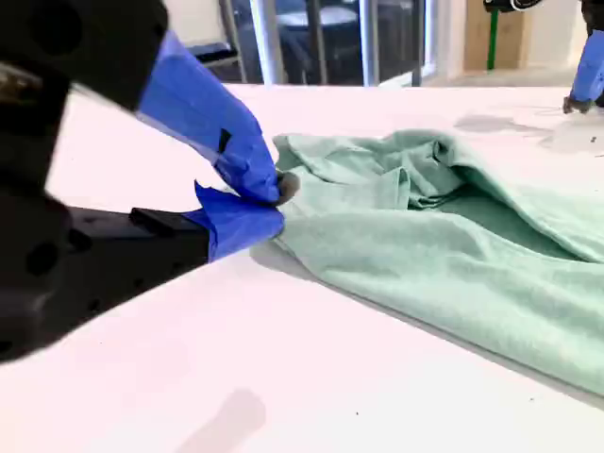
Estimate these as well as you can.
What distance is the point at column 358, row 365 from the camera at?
0.147 meters

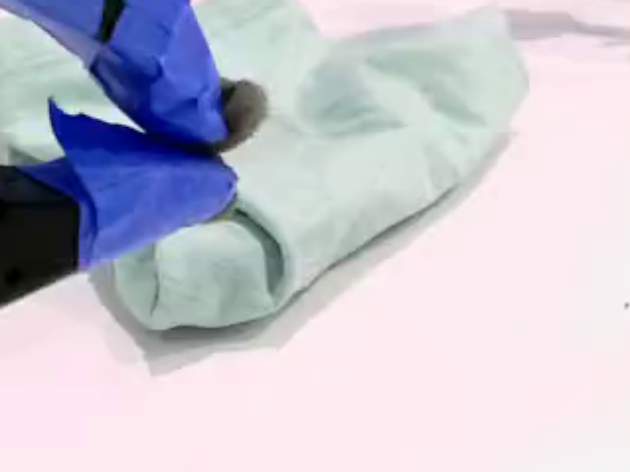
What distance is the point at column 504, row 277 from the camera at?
0.220 meters

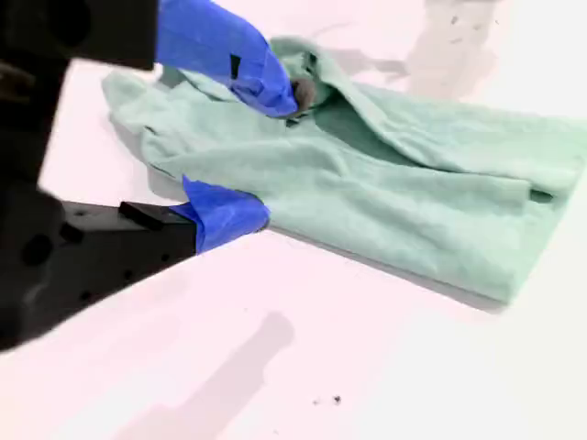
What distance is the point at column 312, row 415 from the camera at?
0.151 meters

